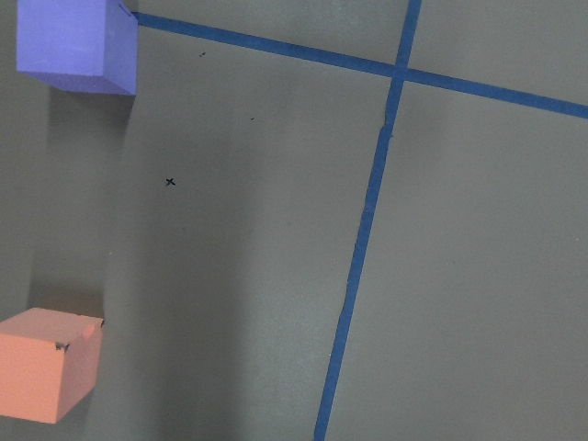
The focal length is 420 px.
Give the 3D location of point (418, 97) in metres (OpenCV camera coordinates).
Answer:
(0.101, -0.099, 0.348)

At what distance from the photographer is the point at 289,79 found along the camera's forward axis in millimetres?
346

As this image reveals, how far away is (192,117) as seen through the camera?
0.348 meters

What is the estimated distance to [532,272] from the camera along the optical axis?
359mm

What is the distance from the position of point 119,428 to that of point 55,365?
0.106 metres

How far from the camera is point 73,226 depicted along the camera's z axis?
35.4 centimetres

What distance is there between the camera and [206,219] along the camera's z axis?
0.354 meters

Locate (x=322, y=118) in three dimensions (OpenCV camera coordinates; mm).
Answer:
(23, -82, 349)

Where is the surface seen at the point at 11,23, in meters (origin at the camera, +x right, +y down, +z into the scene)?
(-0.231, -0.159, 0.343)

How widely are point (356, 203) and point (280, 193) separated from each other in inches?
2.52

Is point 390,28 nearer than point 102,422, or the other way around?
point 390,28

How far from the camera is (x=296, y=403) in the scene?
0.365 m

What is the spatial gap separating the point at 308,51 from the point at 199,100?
97 millimetres

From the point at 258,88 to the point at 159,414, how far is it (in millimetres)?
289

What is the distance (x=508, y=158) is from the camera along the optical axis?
13.85 inches

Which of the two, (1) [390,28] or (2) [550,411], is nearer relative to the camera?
(1) [390,28]

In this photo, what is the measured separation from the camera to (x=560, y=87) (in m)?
0.348

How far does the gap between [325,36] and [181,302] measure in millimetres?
250

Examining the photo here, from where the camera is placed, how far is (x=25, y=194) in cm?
35.2

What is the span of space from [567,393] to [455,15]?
1.099 feet
